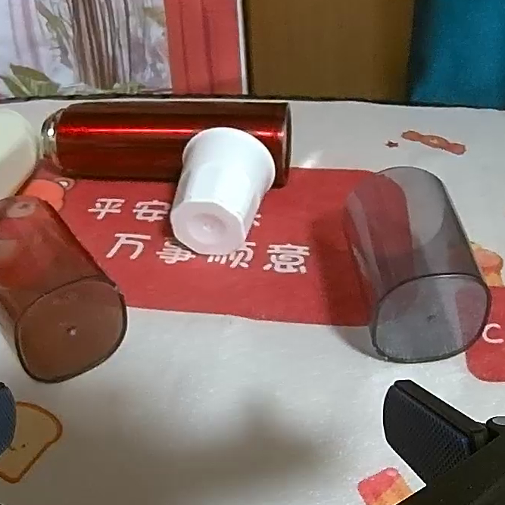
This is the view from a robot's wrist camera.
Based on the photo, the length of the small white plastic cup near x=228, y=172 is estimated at 8.4 cm.
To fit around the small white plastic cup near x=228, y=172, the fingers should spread 5.2 cm.
